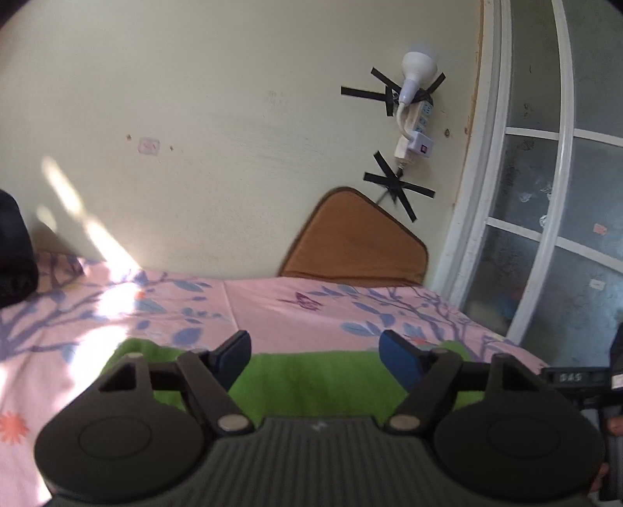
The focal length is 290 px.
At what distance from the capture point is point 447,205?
2.372ft

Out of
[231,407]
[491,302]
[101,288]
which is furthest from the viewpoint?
[491,302]

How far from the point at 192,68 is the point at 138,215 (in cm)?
25.6

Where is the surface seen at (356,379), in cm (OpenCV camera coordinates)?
(2.9, 8.7, 21.4)

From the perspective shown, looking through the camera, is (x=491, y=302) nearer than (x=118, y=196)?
No

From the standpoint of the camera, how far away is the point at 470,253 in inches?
28.78

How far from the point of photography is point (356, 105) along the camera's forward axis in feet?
1.670

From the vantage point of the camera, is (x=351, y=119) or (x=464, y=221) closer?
(x=351, y=119)

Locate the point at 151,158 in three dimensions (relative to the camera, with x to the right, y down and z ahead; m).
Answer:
(-0.264, -0.173, 0.379)

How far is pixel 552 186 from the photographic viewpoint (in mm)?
492

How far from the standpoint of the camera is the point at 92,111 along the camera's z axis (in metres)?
0.299

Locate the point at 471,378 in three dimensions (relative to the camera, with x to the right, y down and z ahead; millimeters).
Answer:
(51, 37, 82)

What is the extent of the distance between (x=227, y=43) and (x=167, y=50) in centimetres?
10.1

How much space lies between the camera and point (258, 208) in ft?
1.620

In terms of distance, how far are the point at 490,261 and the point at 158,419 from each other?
810 millimetres

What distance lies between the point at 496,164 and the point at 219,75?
2.328 feet

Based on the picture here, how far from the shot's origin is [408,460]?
4.6 centimetres

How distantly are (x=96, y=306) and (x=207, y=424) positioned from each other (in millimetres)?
332

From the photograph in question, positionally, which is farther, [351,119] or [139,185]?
[351,119]

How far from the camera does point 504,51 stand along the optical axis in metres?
0.570

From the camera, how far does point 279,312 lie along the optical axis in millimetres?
423

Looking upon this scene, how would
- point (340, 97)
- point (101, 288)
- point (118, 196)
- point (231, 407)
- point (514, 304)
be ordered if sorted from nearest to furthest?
point (231, 407) < point (101, 288) < point (118, 196) < point (340, 97) < point (514, 304)

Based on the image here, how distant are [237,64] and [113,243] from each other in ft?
1.185
